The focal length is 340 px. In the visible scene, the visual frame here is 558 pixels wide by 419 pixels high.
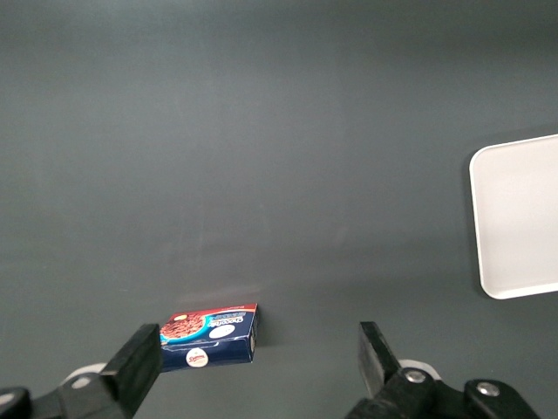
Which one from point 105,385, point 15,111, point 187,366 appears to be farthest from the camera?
point 15,111

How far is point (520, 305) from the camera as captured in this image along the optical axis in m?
0.536

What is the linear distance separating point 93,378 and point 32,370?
62.3cm

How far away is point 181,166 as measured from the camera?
51.3 centimetres

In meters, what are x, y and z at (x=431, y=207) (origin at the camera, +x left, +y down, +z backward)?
(-0.229, -0.011, -0.515)

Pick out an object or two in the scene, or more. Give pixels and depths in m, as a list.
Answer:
- cookie box (209,336): 0.455 m
- tray (523,218): 0.517 m

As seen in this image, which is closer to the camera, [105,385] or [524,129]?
[105,385]

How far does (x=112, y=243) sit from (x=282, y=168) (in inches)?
11.65

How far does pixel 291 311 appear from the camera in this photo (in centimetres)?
54.9

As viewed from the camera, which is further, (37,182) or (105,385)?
(37,182)

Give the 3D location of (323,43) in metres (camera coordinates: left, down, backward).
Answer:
(-0.061, -0.245, -0.483)

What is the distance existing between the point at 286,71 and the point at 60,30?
33.3cm

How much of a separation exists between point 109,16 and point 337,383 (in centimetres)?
66.9

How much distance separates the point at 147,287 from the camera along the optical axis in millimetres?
547

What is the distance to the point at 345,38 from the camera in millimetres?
482

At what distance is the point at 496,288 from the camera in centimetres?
52.8

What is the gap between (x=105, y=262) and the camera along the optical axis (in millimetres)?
541

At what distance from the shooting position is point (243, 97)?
49.5 cm
